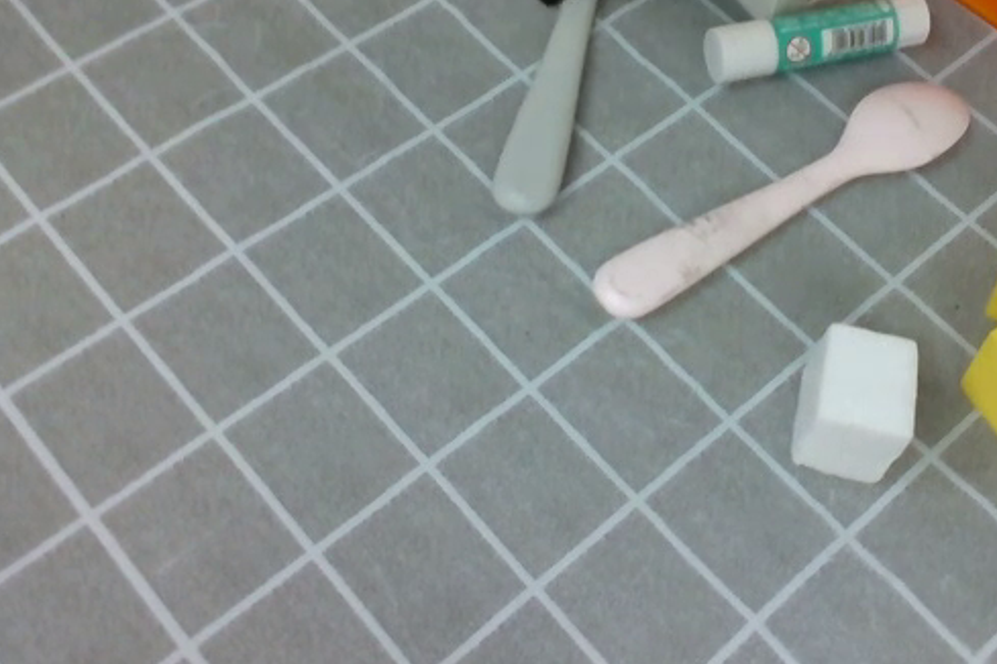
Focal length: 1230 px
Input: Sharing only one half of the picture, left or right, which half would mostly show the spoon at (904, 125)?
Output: right
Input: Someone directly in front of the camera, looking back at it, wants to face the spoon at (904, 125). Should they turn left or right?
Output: left
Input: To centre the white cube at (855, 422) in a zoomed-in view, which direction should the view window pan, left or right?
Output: right
